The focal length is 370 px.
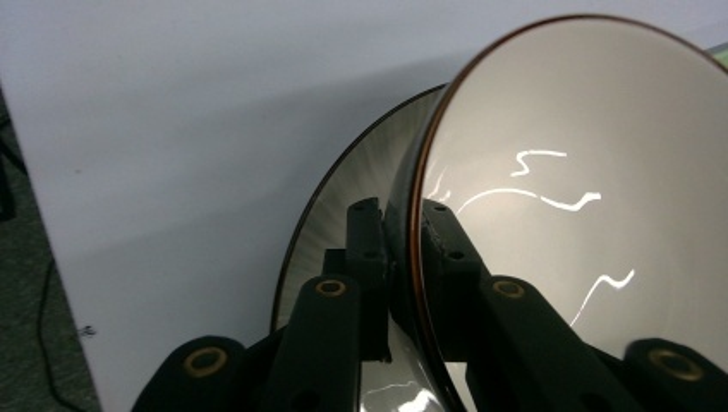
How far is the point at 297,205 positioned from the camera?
140 millimetres

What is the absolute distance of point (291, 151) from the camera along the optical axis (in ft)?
0.473

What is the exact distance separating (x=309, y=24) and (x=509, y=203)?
4.35 inches

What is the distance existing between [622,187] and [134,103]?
0.584 feet

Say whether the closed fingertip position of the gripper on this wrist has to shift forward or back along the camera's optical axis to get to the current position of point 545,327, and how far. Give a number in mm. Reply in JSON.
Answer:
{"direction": "back", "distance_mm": 54}

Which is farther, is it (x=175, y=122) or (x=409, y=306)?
(x=175, y=122)

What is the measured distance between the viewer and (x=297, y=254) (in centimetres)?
13.6

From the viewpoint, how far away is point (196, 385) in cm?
5.3

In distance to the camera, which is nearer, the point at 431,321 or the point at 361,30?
the point at 431,321

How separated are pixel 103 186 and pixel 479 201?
0.131 metres

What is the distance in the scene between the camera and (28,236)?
69.8cm

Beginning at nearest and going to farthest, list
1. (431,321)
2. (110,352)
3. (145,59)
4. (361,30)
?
1. (431,321)
2. (110,352)
3. (145,59)
4. (361,30)

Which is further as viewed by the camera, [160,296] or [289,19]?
[289,19]

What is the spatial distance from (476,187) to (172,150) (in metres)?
0.109

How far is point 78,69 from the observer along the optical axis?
0.134m

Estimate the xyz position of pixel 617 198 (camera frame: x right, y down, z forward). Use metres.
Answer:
(0.091, -0.003, 0.133)

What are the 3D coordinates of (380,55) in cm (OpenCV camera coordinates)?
(0.7, -6.7, 16.4)

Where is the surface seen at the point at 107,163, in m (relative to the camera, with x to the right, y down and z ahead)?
(-0.090, -0.015, 0.129)

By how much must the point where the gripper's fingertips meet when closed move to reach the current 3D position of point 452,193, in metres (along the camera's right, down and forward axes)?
(0.020, -0.012, 0.012)

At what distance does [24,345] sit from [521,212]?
2.913 ft

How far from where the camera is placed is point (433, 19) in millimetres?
174

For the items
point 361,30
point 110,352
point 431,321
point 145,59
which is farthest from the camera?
point 361,30

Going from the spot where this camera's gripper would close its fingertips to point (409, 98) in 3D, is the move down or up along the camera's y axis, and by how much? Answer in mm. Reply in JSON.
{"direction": "up", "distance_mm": 54}

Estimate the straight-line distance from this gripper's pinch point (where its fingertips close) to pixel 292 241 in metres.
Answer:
0.042

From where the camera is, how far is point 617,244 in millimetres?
136

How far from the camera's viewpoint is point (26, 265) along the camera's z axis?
68.8 centimetres

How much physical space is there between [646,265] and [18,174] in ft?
3.172
